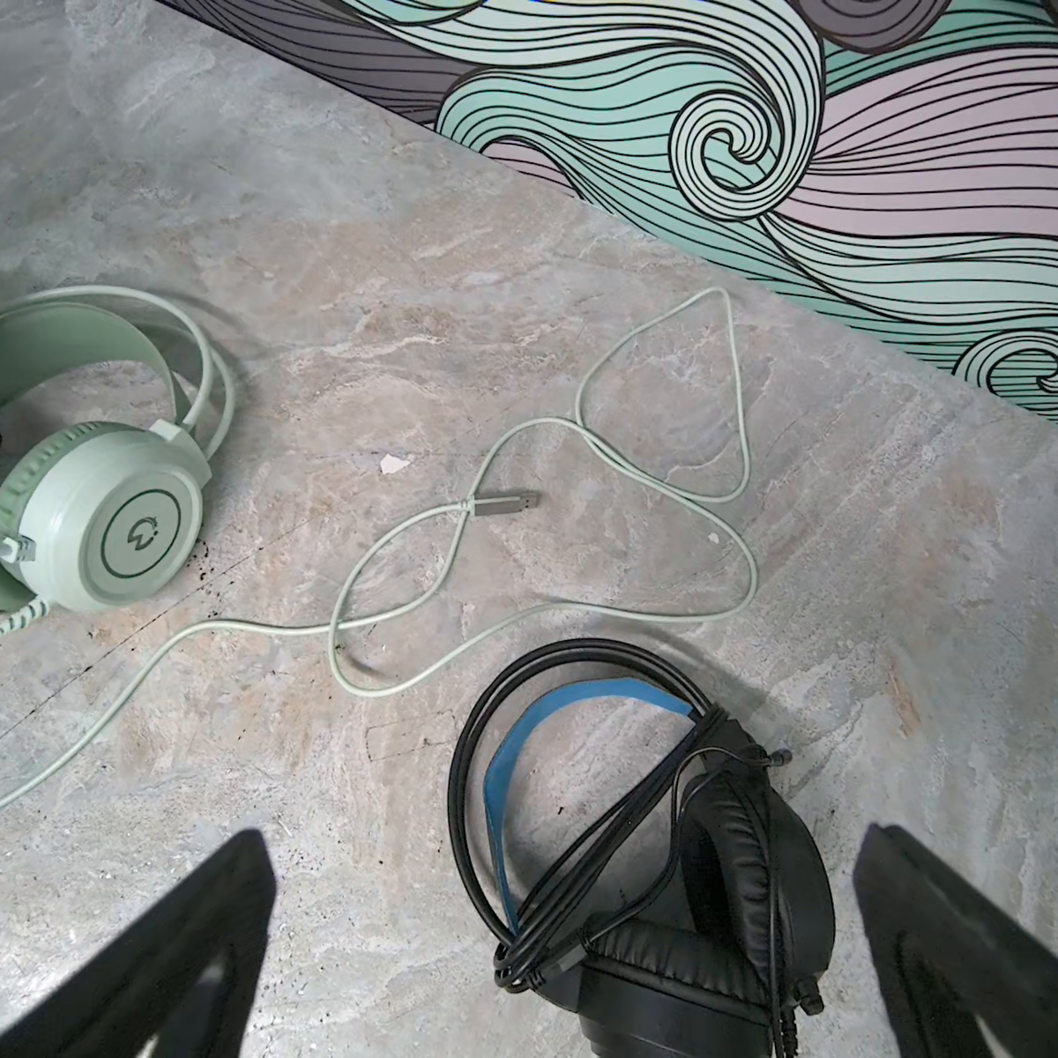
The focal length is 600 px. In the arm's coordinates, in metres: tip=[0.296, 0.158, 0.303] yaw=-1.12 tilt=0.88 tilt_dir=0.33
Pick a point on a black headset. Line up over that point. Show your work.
Black headset: pixel (667, 989)
Where the gripper would land: (488, 813)
Offset right in the image ≈ 0.080 m
Offset up in the image ≈ -0.065 m
Image right, in the arm's axes = (cos(yaw), sin(yaw)) = (cos(-1.12), sin(-1.12)) = (0.436, -0.900)
Image up, in the arm's axes = (-sin(yaw), cos(yaw)) = (0.900, 0.436)
Move = offset right · image right + offset up · image up = 0.080 · (0.436, -0.900) + (-0.065) · (0.900, 0.436) = (-0.024, -0.100) m
Goal = tip + move = (0.296, 0.158) + (-0.024, -0.100) = (0.272, 0.058) m
Length of the move = √((-0.024)² + (-0.100)²) = 0.103 m
Lined up to begin with (within 0.02 m)? 0.103 ≥ 0.02, so no
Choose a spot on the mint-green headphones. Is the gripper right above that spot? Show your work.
Mint-green headphones: pixel (97, 501)
Where the gripper would land: (488, 813)
Offset right in the image ≈ -0.213 m
Offset up in the image ≈ 0.142 m
Image right, in the arm's axes = (cos(yaw), sin(yaw)) = (cos(-1.12), sin(-1.12)) = (0.436, -0.900)
Image up, in the arm's axes = (-sin(yaw), cos(yaw)) = (0.900, 0.436)
Move = offset right · image right + offset up · image up = -0.213 · (0.436, -0.900) + 0.142 · (0.900, 0.436) = (0.035, 0.254) m
Goal = tip + move = (0.296, 0.158) + (0.035, 0.254) = (0.331, 0.412) m
Length of the move = √(0.035² + 0.254²) = 0.256 m
Lined up (within 0.02 m)? 0.256 ≥ 0.02, so no
